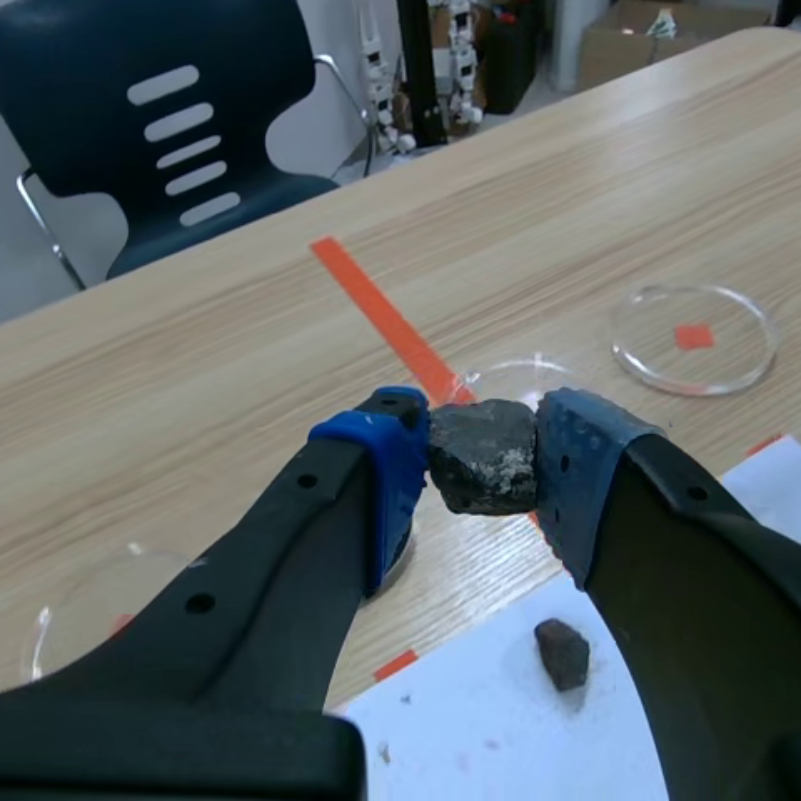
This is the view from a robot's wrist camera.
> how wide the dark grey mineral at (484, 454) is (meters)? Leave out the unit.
0.022
